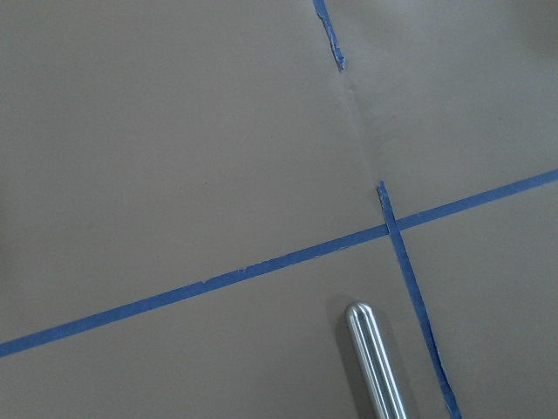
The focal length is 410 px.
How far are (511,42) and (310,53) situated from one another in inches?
7.84

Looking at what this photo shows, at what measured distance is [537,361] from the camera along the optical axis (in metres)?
0.35

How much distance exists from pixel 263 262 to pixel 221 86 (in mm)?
155

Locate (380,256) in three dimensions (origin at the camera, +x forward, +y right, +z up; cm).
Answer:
(34.7, 8.6, -3.8)

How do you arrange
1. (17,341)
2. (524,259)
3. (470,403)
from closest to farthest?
(17,341)
(470,403)
(524,259)

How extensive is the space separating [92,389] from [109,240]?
11.3 centimetres

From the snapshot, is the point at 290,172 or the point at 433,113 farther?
the point at 433,113

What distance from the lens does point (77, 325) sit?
31.2cm

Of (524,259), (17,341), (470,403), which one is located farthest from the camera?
(524,259)

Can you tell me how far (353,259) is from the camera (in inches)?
13.54

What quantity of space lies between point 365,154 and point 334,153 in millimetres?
28

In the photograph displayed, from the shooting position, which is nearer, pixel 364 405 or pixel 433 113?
pixel 364 405

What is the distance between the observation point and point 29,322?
0.31 metres

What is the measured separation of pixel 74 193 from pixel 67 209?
0.01m

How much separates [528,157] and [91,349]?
1.352 feet

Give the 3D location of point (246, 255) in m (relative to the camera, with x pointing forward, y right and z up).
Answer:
(0.334, -0.027, -0.036)

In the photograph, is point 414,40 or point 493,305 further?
point 414,40

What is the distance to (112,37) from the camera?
13.54 inches

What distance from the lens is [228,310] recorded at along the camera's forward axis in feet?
1.07

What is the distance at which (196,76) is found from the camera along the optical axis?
348 millimetres

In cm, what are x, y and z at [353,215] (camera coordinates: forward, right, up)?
(34.9, 6.4, -0.3)

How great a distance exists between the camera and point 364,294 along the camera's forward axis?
341mm

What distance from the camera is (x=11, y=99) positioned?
327 mm
